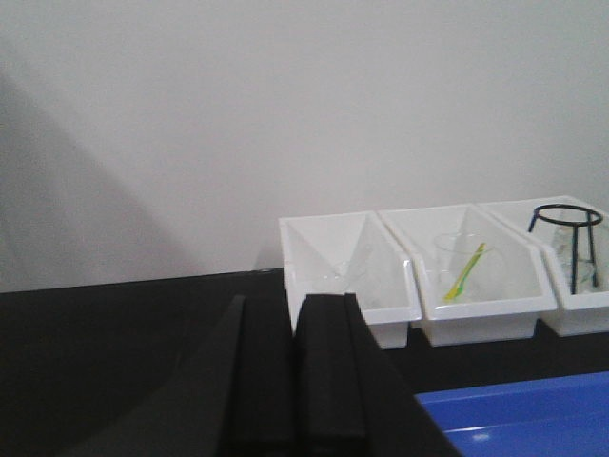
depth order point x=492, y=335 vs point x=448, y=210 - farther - Point x=448, y=210
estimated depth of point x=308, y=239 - 76cm
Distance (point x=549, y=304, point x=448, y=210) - 23cm
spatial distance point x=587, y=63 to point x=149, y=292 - 80cm
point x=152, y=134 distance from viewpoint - 75cm
